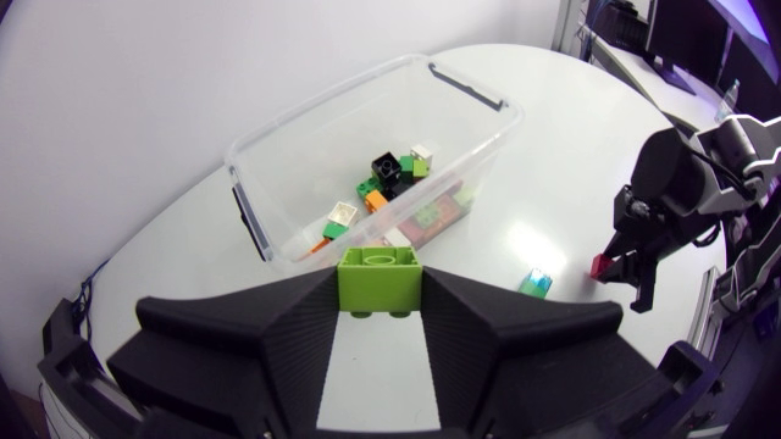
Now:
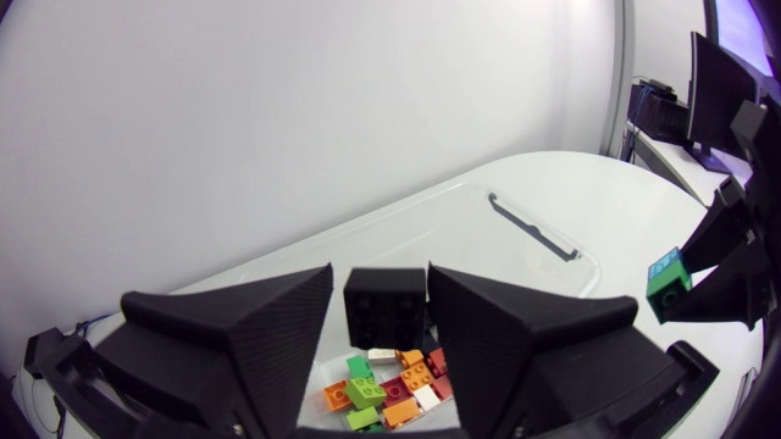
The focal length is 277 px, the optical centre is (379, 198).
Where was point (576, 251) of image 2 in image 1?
[502, 101]
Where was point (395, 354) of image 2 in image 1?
[364, 204]
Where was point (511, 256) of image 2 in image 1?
[453, 112]
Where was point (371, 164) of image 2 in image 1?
[327, 57]
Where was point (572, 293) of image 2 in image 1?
[503, 133]
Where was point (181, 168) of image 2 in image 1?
[158, 90]
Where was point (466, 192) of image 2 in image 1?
[409, 63]
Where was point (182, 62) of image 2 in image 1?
out of view
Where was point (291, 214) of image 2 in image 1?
[259, 111]
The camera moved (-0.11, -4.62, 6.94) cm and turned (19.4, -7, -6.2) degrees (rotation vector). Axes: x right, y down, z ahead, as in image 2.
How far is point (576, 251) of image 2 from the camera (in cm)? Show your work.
In image 1: (502, 101)
Lens distortion: too large to triangulate
Depth ≈ 19.8 cm
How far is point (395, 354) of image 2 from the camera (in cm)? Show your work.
In image 1: (364, 204)
Lens distortion: too large to triangulate
Depth ≈ 29.1 cm
